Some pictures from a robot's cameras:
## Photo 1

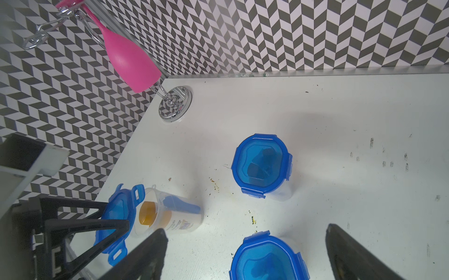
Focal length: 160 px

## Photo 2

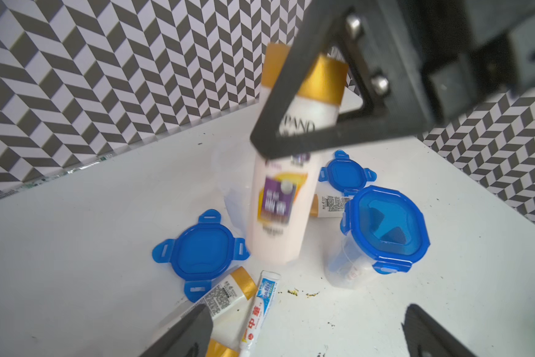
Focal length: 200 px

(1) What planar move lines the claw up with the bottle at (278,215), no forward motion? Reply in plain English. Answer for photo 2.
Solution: Move 0.012 meters to the left and 0.018 meters up to align with the bottle at (278,215).
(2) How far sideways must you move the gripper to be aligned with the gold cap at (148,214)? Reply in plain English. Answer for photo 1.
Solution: For the gold cap at (148,214): 0.178 meters to the left.
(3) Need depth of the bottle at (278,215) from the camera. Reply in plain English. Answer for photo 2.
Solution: 0.129 meters or so.
